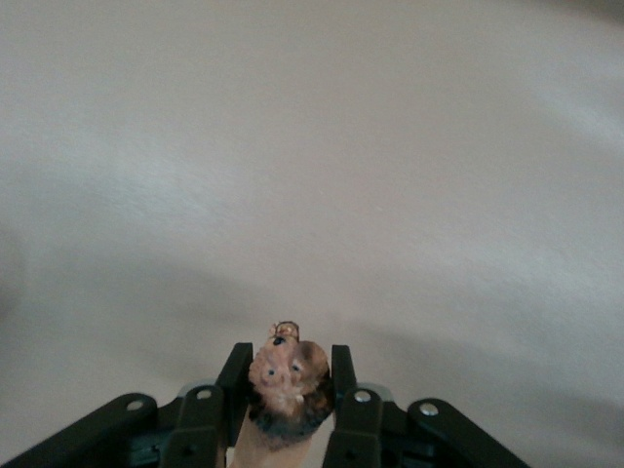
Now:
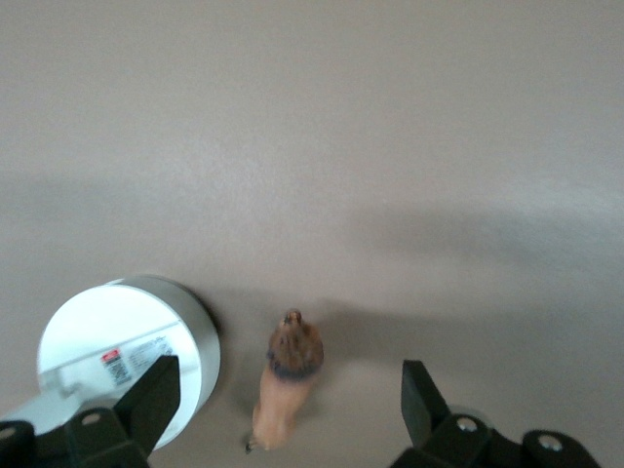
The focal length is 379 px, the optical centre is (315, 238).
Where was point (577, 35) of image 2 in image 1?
[288, 57]
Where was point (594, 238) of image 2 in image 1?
[281, 224]
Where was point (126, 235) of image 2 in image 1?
out of view
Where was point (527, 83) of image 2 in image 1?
[245, 87]
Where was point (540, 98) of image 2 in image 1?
[253, 102]
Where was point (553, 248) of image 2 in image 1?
[247, 227]
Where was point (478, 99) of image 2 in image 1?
[205, 94]
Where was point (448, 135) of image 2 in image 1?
[177, 118]
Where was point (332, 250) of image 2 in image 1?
[68, 199]
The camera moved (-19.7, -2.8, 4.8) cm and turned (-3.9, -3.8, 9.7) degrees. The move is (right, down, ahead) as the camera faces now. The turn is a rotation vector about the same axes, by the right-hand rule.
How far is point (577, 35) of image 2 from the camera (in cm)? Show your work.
Same point in image 1: (288, 57)
Lens distortion: small
Corrected for the turn = (288, 57) rotated by (3.9, 3.8, -9.7) degrees = (279, 31)
Parallax in x = 279 − 577 = -298 px
Pixels from centre = 279 − 315 = -36 px
Depth = (focal length × move right − pixels from centre × move ahead) ÷ parallax = (379 × (-19.7) − (-36) × 4.8) ÷ (-298) = (-7466.3 − (-172.8)) ÷ (-298) = -7293.5 ÷ (-298) = 24.5 cm
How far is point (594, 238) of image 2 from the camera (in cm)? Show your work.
Same point in image 1: (281, 224)
Lens distortion: small
Corrected for the turn = (281, 224) rotated by (3.9, 3.8, -9.7) degrees = (302, 202)
Parallax in x = 302 − 594 = -292 px
Pixels from centre = 302 − 315 = -13 px
Depth = (focal length × move right − pixels from centre × move ahead) ÷ parallax = (379 × (-19.7) − (-13) × 4.8) ÷ (-292) = (-7466.3 − (-62.4)) ÷ (-292) = -7403.9 ÷ (-292) = 25.4 cm
